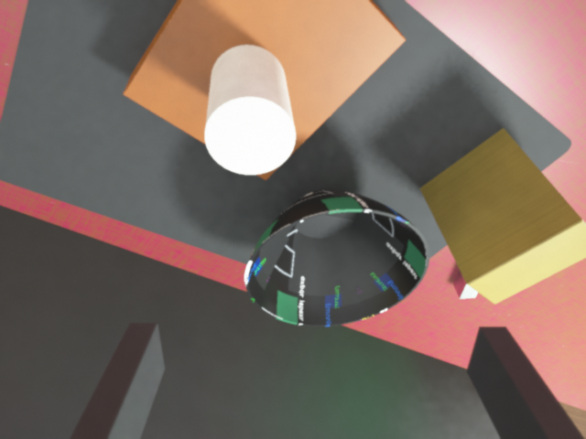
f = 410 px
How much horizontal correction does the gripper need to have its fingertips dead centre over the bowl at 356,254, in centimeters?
14
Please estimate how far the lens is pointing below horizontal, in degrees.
45
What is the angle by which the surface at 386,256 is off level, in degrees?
59
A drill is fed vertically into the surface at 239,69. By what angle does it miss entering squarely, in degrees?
90
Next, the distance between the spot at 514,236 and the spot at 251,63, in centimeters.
20
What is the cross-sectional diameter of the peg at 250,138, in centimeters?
4
